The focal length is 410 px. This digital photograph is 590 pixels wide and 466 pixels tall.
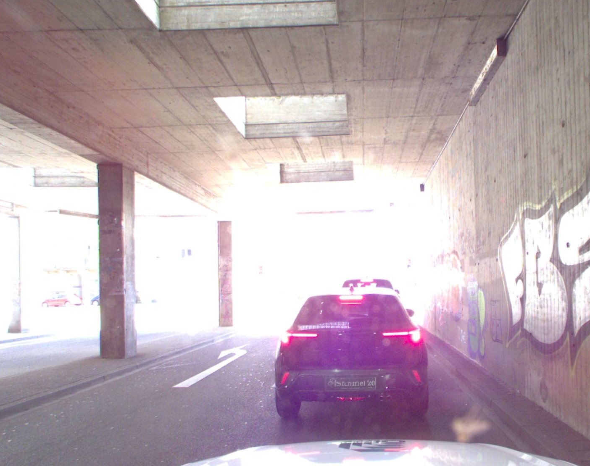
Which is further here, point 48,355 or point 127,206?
point 48,355

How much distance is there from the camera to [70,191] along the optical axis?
601 inches

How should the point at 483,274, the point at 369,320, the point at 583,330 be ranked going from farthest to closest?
the point at 483,274, the point at 369,320, the point at 583,330

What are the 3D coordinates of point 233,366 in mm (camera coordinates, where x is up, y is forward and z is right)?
(-2626, 8157, -1153)

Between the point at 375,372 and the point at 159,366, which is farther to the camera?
the point at 159,366

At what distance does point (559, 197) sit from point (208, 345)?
9.60m

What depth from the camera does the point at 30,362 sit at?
970cm

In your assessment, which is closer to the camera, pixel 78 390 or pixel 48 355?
pixel 78 390

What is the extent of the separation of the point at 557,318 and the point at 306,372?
277cm

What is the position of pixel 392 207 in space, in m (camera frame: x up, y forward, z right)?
(1.01, 16.42, 4.08)

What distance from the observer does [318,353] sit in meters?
4.33

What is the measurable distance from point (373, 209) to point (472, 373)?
12.1m

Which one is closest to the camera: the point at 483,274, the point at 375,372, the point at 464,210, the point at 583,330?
the point at 583,330

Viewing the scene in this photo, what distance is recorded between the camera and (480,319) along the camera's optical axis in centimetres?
660

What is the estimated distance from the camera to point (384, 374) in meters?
4.36

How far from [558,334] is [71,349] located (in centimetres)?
1180

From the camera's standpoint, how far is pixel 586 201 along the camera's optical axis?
133 inches

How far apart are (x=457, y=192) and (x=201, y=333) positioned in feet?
30.1

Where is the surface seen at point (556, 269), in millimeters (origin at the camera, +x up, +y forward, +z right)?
(-359, 3911, 2791)

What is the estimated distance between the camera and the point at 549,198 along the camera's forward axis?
4121 millimetres

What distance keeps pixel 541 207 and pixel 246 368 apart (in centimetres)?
589

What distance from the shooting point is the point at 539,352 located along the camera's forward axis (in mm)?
4210

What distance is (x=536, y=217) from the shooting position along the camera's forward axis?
441cm
